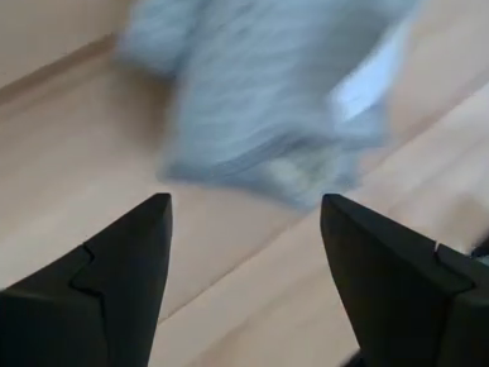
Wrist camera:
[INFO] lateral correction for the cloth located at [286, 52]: Right 1.4 centimetres.
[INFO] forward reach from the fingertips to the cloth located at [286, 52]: 4.0 centimetres.
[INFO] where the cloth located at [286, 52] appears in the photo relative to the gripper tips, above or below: Above.
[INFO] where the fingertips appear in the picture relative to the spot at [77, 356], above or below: Above.
